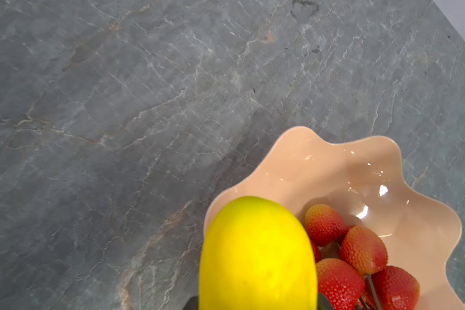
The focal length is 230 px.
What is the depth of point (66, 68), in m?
0.232
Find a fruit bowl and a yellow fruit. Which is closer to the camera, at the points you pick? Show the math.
Fruit bowl: at (310, 171), depth ≈ 23.0 cm
Yellow fruit: at (258, 284), depth ≈ 7.0 cm
Depths: 7.0 < 23.0
Answer: yellow fruit
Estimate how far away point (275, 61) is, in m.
0.288
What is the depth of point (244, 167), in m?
0.252
